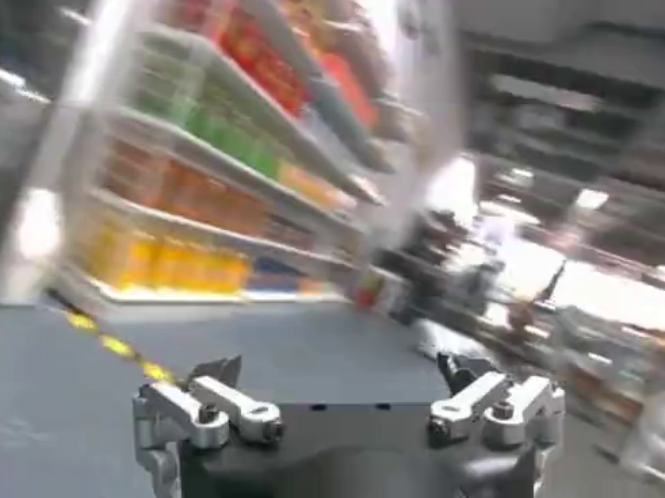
| distance from the surface at (127, 433) to the surface at (35, 441) (mm) | 129 |
| the surface at (48, 403) distance from viewpoint (mm) | 643 |
| camera range to the surface at (56, 391) (mm) | 678 |
| distance the surface at (76, 402) to the surface at (56, 391) (mm) | 38 |
| the surface at (35, 441) distance from lens (mm) | 561 |
